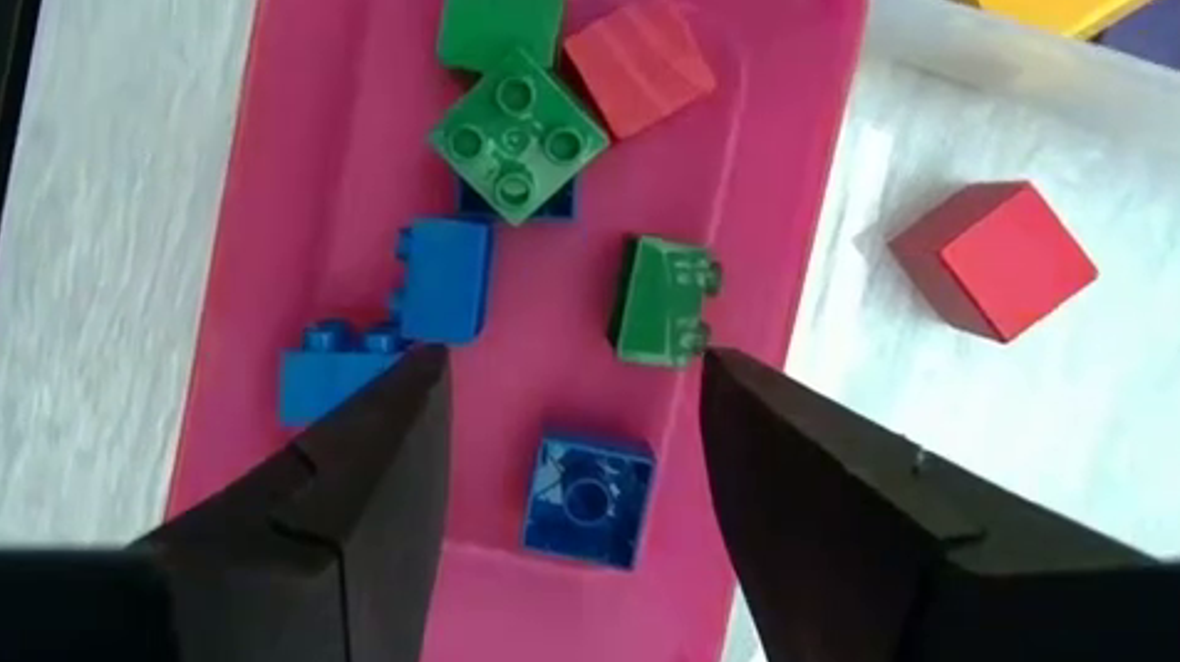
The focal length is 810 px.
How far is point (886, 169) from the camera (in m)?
0.234
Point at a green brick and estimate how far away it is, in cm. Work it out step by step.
Location: (516, 135)
Edge pixels: (467, 183), (565, 92)
Size in the image = √((565 - 467)² + (183 - 92)²) = 134 px
True size ≈ 3.2 cm
Depth = focal length · true size / size in the image = 810 · 3.2 / 134 = 19.3 cm
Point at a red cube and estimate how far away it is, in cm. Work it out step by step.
Location: (995, 264)
Edge pixels: (947, 198), (1038, 319)
Size in the image = √((1038 - 947)² + (319 - 198)²) = 151 px
True size ≈ 4.0 cm
Depth = focal length · true size / size in the image = 810 · 4.0 / 151 = 21.5 cm
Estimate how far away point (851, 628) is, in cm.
7.3
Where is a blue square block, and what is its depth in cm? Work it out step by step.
Location: (593, 469)
Edge pixels: (576, 558), (600, 438)
Size in the image = √((600 - 576)² + (558 - 438)²) = 122 px
True size ≈ 3.6 cm
Depth = focal length · true size / size in the image = 810 · 3.6 / 122 = 23.9 cm
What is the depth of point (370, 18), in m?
0.239
